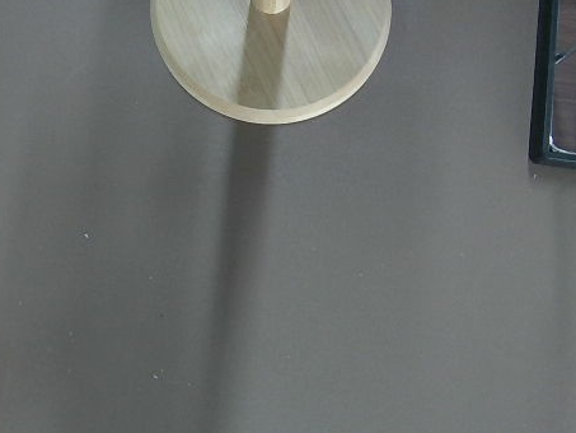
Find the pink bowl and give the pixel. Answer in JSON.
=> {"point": null}
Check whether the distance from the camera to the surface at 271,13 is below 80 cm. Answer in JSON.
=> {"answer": true}
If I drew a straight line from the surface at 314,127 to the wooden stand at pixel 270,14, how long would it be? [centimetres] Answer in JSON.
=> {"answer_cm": 7.5}
